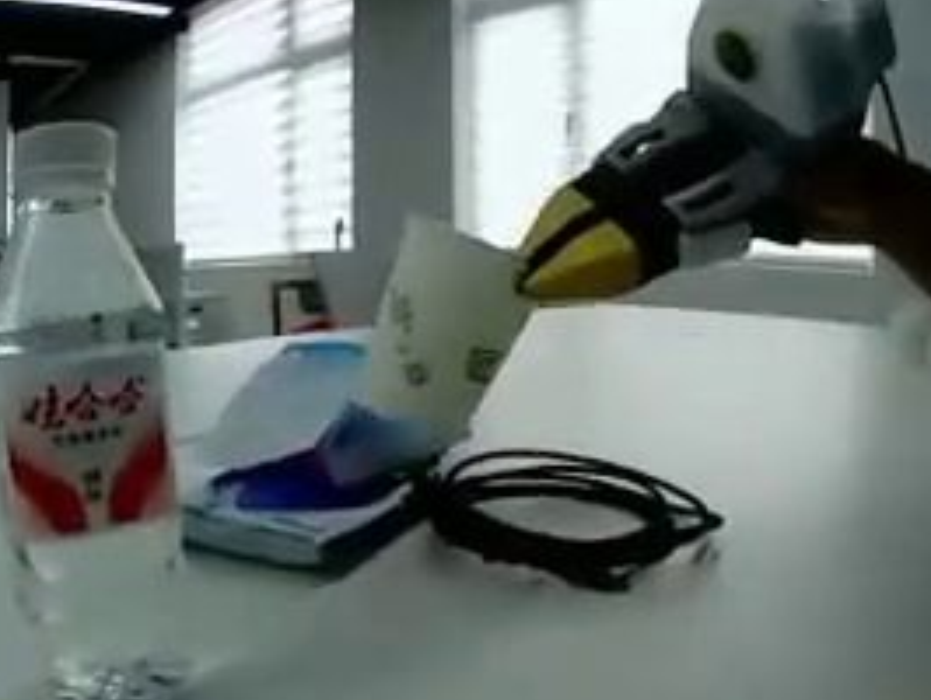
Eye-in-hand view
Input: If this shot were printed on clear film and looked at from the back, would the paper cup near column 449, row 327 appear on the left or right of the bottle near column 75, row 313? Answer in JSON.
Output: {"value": "left"}
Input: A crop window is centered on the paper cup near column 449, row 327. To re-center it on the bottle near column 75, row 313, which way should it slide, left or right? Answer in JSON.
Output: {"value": "left"}
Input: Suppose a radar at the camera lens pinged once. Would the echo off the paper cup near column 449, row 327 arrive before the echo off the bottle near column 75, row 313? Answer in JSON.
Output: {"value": "no"}
